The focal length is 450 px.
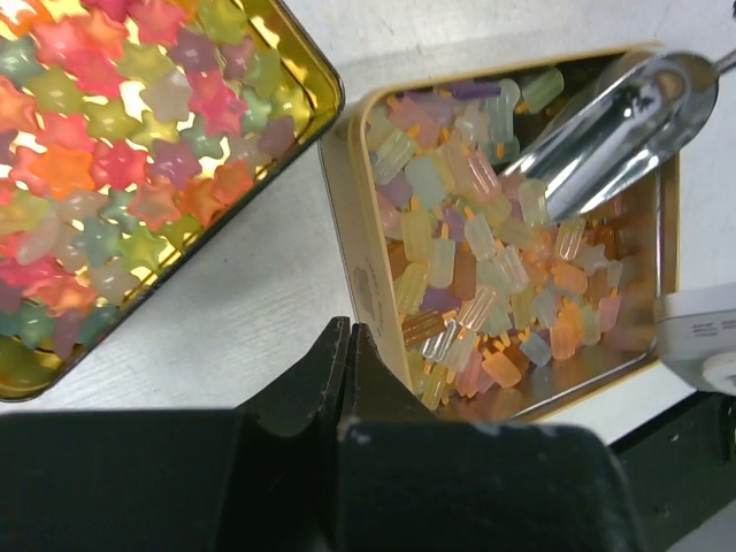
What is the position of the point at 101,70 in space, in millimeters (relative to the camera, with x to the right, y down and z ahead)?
(-106, -84, 179)

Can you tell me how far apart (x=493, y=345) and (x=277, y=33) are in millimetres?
196

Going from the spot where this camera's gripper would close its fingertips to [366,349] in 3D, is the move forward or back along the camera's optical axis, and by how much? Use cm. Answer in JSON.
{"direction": "back", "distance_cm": 3.4}

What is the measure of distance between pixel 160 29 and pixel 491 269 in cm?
19.5

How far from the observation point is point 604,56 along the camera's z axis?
224mm

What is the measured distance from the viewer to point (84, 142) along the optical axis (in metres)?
0.181

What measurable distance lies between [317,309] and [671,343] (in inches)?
6.30

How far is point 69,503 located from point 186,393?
0.216 meters

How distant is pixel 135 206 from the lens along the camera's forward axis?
19.2 centimetres

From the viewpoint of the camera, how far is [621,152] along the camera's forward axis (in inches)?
9.16

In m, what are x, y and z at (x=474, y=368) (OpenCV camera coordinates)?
(0.063, 0.051, 0.263)

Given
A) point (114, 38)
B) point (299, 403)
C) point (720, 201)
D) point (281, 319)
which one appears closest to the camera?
point (299, 403)

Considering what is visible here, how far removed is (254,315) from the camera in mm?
233

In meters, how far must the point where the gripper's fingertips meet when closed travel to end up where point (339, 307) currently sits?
0.101

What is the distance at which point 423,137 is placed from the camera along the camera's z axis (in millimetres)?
219

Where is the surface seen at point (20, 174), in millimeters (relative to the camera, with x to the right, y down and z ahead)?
(-136, -42, 175)

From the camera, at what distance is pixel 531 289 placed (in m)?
0.270

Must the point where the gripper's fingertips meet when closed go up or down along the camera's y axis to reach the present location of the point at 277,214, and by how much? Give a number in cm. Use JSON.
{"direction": "up", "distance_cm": 5.1}

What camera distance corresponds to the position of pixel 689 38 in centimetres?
30.2

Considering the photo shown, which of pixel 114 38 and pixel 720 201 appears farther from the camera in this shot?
pixel 720 201

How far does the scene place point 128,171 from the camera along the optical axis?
0.188 meters

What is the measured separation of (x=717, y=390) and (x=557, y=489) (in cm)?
16.0

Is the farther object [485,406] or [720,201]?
[720,201]

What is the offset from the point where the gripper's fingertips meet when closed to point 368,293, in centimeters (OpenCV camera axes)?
(0.6, -1.1, 6.6)

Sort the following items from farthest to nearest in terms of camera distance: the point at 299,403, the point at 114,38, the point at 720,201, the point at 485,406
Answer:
1. the point at 720,201
2. the point at 485,406
3. the point at 114,38
4. the point at 299,403

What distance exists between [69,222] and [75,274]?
22 millimetres

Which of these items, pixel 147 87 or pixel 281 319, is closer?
pixel 147 87
